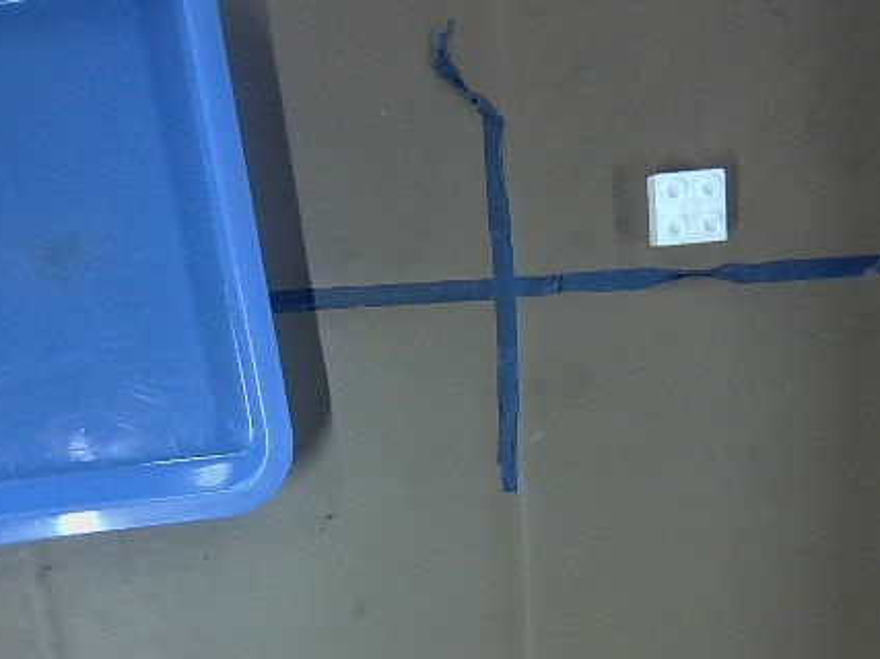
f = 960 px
Q1. Tell me the width of the white block in the real world. [mm] Return JSON.
A1. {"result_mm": 35}

